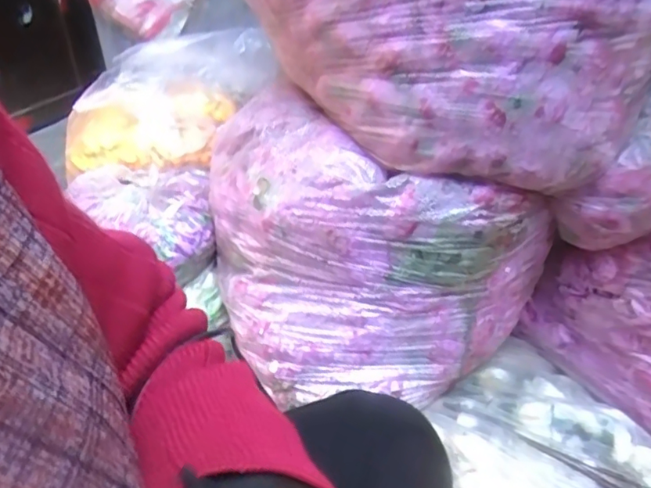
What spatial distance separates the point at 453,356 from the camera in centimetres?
69.3

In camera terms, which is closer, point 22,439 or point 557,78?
point 22,439

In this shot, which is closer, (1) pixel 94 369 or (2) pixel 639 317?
(1) pixel 94 369

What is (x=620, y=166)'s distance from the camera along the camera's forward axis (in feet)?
1.888

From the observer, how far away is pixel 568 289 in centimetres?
74.3

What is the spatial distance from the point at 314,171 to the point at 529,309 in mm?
410

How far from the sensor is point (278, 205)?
0.628 metres

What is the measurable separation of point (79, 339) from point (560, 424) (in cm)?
65.4

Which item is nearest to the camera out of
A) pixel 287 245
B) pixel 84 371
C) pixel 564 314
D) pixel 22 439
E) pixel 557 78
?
pixel 22 439

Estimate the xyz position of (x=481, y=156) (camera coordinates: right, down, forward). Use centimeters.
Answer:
(15.1, -8.4, 53.5)

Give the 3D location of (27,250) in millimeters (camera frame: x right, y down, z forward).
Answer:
(-106, 2, 197)

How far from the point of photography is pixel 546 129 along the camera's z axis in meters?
0.527

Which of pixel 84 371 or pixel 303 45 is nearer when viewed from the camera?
pixel 84 371

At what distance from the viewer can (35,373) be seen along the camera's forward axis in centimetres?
18.4

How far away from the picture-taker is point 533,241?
654 millimetres

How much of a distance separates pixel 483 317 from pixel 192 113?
55.9 cm

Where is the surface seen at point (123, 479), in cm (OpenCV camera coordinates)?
(-7.4, 8.6, 20.2)

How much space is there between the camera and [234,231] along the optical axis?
0.723 m

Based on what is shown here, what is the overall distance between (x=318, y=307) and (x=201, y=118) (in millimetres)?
413

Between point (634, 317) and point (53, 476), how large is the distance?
2.254 feet

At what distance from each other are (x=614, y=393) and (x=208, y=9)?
0.923 meters

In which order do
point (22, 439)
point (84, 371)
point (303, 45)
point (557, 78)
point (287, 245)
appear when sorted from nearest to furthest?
point (22, 439) → point (84, 371) → point (557, 78) → point (303, 45) → point (287, 245)

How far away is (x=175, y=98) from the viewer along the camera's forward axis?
0.905 m
